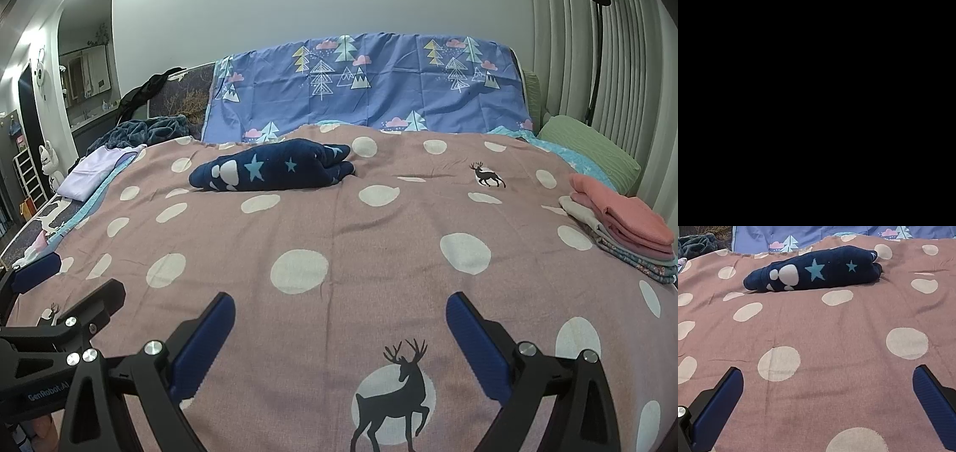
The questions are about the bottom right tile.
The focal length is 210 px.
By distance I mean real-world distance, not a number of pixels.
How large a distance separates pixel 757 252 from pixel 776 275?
48.2cm

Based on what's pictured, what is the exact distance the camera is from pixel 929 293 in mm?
377

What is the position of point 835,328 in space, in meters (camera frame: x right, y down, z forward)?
(0.032, -0.017, 0.351)

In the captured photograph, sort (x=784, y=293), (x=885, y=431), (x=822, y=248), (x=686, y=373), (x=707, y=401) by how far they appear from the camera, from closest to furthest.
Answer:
1. (x=707, y=401)
2. (x=885, y=431)
3. (x=686, y=373)
4. (x=784, y=293)
5. (x=822, y=248)

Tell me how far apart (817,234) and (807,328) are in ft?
2.583

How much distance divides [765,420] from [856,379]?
0.436 ft

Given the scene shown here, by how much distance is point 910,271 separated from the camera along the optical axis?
1.946 ft

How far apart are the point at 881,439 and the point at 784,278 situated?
0.465 m

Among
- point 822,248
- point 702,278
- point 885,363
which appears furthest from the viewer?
point 822,248

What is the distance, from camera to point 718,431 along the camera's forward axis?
8.1 centimetres

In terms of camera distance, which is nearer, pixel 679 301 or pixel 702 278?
pixel 679 301

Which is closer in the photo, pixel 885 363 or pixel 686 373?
pixel 885 363

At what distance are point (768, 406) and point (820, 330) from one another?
0.161m

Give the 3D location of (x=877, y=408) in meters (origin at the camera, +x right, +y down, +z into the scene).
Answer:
(0.072, 0.087, 0.233)

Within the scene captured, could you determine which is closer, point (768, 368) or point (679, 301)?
point (768, 368)

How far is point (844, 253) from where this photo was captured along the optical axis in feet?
1.534

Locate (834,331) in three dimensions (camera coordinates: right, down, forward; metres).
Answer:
(0.029, -0.012, 0.347)

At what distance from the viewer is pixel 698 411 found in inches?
2.80

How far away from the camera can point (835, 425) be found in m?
0.228

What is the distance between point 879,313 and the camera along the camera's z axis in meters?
0.364

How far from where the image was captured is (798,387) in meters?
0.276

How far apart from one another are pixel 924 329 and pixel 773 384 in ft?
0.840

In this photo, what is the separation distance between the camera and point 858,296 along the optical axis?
417 mm
